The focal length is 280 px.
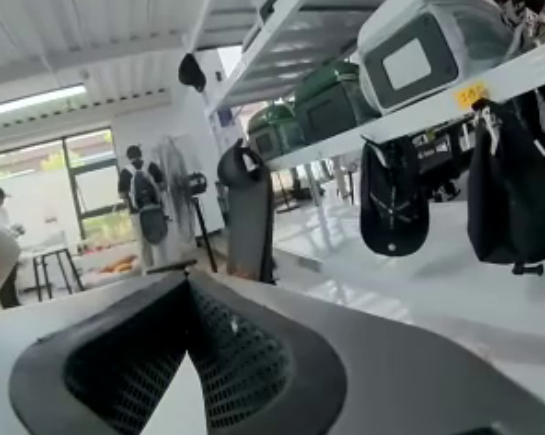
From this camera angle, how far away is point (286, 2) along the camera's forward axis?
0.646 metres

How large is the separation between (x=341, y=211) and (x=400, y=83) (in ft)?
3.636

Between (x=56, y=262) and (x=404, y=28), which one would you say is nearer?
(x=404, y=28)

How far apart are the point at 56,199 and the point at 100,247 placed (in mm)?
977

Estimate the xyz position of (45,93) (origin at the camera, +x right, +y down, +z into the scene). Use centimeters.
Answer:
(-248.4, -128.3, 217.4)

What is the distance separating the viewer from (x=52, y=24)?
1606mm

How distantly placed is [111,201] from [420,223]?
3.996m

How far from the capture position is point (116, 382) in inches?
2.94

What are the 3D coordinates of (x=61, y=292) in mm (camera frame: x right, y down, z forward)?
(-2597, 1141, 3006)

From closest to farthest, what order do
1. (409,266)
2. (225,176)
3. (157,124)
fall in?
(409,266)
(225,176)
(157,124)

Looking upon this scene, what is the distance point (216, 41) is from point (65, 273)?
10.813ft

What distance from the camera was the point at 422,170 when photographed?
4.877 feet

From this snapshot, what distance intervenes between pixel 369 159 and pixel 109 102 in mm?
4480

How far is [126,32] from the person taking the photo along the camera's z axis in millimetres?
2248

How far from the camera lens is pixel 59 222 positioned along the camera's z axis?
3.290 meters

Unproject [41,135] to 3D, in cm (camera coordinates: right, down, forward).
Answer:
(-352.9, -110.6, 319.2)

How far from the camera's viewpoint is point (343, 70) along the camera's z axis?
2.683 ft

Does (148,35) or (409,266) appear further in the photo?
(148,35)

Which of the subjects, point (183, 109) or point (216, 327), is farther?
point (183, 109)

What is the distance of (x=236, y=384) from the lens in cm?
9.0

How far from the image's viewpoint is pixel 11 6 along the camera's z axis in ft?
3.788

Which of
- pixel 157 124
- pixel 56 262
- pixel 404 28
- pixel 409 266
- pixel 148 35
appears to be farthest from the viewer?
pixel 157 124

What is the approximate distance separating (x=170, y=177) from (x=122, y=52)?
1.864 meters
